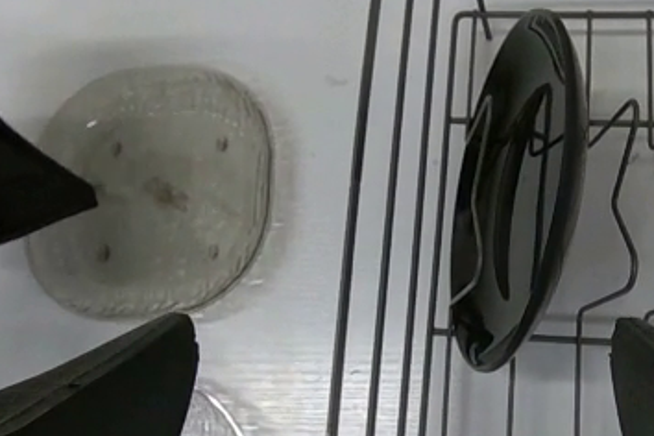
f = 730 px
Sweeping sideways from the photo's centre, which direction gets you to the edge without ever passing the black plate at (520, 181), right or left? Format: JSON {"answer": "left"}
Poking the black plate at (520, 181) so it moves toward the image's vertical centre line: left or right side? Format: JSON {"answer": "right"}
